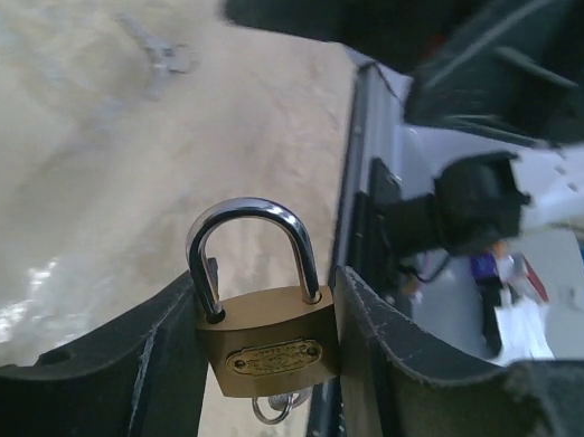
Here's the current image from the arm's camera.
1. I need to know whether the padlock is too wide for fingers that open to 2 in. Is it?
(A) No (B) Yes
(A) No
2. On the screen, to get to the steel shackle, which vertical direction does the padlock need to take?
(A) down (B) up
(B) up
